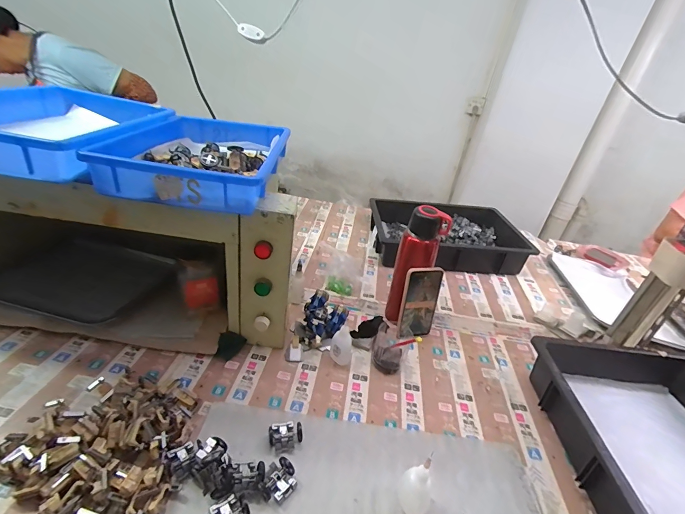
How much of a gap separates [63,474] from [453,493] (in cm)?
49.4

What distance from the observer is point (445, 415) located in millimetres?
584

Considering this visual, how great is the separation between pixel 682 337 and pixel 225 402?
1056mm

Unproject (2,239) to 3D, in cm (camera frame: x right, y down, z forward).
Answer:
(-69.7, -3.5, 71.0)

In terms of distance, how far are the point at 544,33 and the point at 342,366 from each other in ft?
5.79

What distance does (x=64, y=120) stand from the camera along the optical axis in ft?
2.15

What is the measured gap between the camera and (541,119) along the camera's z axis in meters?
1.78

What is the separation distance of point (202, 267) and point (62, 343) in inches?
10.28

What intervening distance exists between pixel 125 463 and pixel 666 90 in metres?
3.01

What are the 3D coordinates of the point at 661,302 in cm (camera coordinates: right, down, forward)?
(64.7, 9.3, 70.3)

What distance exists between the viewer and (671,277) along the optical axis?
0.62 m

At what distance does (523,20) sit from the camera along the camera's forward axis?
155.4 centimetres

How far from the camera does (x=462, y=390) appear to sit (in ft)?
2.08

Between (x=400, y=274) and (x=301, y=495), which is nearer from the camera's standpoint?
(x=301, y=495)

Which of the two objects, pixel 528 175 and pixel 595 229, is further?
pixel 595 229

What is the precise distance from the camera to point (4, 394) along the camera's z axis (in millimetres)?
508

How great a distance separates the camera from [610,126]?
171.7 centimetres

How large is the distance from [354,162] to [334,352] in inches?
65.56

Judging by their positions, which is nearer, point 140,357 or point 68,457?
point 68,457

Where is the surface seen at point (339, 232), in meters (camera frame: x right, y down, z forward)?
(-0.009, -0.078, 1.120)

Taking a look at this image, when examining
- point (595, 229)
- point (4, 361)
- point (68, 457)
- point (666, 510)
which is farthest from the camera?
point (595, 229)

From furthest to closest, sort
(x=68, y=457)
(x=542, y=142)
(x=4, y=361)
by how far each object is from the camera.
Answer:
(x=542, y=142) → (x=4, y=361) → (x=68, y=457)

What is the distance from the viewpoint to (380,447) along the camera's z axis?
20.62 inches
